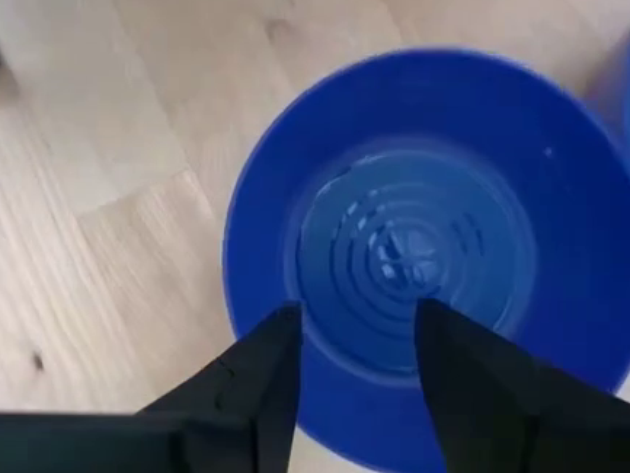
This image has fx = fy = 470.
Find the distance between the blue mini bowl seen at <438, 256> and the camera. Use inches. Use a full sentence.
The distance between the lens and the blue mini bowl seen at <438, 256> is 6.9 in.

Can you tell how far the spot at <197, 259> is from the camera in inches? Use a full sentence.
By my estimate, the spot at <197, 259> is 7.0 in from the camera.

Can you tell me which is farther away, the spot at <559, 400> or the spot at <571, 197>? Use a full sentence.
Comparing the spot at <559, 400> with the spot at <571, 197>, the object at greater depth is the spot at <571, 197>.

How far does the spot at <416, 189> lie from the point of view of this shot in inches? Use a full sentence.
Measured from the camera, the spot at <416, 189> is 7.0 in away.

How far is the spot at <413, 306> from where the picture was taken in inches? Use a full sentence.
The spot at <413, 306> appears at a camera distance of 6.8 in.

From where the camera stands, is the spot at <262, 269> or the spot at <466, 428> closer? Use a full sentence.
Checking the spot at <262, 269> against the spot at <466, 428>, the one with less depth is the spot at <466, 428>.

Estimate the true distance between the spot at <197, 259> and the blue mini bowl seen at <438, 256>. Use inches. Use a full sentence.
Measured in 3D, the distance from the spot at <197, 259> to the blue mini bowl seen at <438, 256> is 3.6 in.

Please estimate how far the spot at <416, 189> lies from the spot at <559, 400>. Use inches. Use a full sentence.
The 3D distance between the spot at <416, 189> and the spot at <559, 400> comes to 4.8 in.

